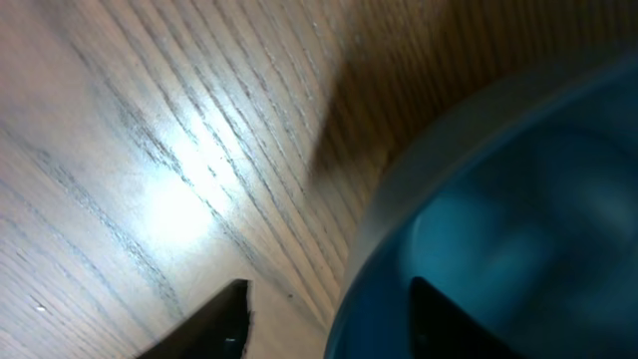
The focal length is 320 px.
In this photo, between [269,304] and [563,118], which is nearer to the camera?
[563,118]

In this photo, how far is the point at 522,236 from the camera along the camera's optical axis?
125 mm

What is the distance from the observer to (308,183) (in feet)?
0.415

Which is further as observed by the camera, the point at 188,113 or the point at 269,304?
the point at 269,304

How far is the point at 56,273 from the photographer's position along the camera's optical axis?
14.7 cm

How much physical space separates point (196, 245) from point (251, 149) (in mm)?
52

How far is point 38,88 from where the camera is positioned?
0.112 metres

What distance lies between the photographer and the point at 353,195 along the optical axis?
0.128 metres

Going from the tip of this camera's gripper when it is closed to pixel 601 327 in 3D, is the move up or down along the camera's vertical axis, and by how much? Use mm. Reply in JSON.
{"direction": "down", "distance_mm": 30}

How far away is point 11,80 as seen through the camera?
0.111 meters

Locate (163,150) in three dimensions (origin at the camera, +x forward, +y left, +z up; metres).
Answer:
(0.121, 0.059, 0.011)

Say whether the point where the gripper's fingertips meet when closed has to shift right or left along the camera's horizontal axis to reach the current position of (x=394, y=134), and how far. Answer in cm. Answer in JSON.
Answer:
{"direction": "right", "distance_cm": 2.7}

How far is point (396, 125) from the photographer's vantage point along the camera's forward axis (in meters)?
0.117

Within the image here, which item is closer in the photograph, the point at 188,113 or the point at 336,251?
the point at 188,113

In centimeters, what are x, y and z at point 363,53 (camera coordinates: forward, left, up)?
(10.7, -1.4, 4.2)

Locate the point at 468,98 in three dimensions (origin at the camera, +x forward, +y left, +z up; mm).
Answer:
(111, -50, 28)

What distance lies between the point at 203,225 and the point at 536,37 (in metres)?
0.139

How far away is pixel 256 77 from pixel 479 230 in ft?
0.330

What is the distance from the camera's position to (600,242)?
0.412ft

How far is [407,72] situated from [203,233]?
4.02 inches

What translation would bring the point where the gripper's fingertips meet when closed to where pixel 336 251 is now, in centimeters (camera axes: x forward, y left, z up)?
(4.5, -0.7, 0.3)

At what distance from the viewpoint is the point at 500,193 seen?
11.8 cm

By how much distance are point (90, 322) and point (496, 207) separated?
7.66 inches

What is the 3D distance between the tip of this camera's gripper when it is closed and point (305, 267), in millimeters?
49

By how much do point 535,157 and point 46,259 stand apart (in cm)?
20.5
